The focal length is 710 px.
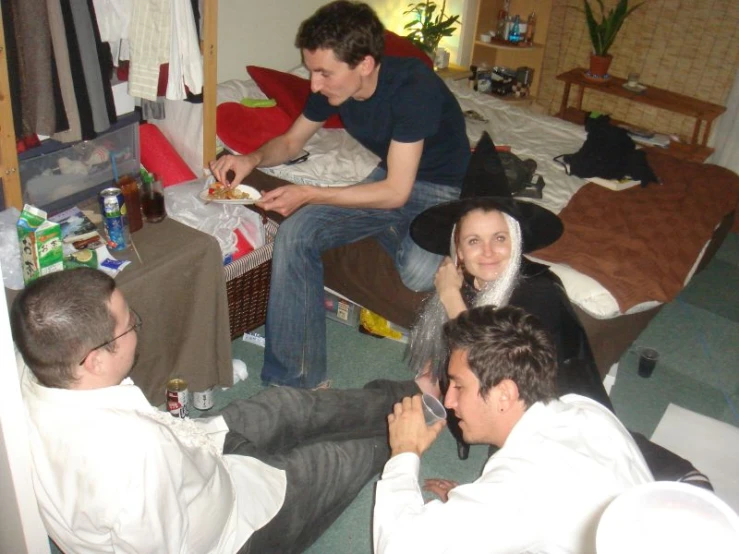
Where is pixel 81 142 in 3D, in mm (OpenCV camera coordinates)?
(-1025, -479, 2527)

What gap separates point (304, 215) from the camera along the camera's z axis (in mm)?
2529

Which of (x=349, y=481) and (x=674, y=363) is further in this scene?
(x=674, y=363)

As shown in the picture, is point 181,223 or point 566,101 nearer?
point 181,223

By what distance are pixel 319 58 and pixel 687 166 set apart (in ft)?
6.68

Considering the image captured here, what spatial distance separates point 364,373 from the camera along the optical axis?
2799mm

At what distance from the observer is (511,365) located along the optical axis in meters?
1.49

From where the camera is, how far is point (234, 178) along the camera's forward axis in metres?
2.69

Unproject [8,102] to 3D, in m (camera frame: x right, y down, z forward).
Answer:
(-1.05, -0.51, 2.07)

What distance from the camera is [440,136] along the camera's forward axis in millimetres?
2672

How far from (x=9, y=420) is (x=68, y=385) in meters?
0.12

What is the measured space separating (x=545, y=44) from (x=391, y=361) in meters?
3.23

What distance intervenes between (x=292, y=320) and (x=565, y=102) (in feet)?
10.1

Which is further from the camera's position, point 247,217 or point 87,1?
point 247,217

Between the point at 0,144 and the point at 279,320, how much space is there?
1.04 metres

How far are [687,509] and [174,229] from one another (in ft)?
6.88

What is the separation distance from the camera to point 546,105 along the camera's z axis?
213 inches

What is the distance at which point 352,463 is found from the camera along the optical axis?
1868mm

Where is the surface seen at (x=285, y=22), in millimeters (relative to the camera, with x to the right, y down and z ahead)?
(-446, -1351, 3768)

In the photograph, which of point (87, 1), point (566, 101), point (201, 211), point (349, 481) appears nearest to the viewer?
point (349, 481)

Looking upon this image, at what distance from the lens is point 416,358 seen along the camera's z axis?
8.07ft

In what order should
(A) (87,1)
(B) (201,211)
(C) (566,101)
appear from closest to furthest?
(A) (87,1)
(B) (201,211)
(C) (566,101)

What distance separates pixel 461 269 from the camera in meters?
2.18
